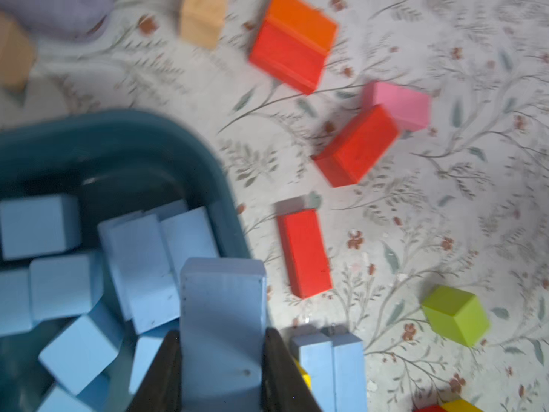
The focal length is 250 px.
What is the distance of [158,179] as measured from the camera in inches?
6.61

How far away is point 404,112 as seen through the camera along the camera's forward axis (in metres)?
0.236

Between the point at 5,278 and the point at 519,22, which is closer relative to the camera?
the point at 5,278

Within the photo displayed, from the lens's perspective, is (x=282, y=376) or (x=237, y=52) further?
(x=237, y=52)

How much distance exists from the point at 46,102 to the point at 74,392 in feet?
0.538

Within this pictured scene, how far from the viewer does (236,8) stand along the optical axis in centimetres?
19.3

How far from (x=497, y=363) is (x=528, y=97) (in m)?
0.258

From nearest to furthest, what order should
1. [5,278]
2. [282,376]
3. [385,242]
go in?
[282,376]
[5,278]
[385,242]

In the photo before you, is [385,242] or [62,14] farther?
[385,242]

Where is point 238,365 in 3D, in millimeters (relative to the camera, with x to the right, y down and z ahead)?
(-12, 45, 77)

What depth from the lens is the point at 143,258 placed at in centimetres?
14.1

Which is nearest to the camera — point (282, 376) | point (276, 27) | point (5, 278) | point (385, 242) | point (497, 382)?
point (282, 376)

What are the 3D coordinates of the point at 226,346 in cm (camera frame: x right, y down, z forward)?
(-1.5, 4.0, 7.6)

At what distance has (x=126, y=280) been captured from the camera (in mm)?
136

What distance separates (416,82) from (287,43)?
13.9cm

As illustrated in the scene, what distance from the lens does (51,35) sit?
0.425 feet

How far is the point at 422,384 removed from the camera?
0.850 ft

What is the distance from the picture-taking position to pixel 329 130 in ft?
0.736

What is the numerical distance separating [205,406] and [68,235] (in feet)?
0.389

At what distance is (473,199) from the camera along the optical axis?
0.943 feet

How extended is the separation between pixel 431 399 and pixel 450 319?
0.247ft

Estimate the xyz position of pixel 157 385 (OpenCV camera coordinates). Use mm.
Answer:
(-30, 44, 62)

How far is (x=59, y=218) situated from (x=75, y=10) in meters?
0.111
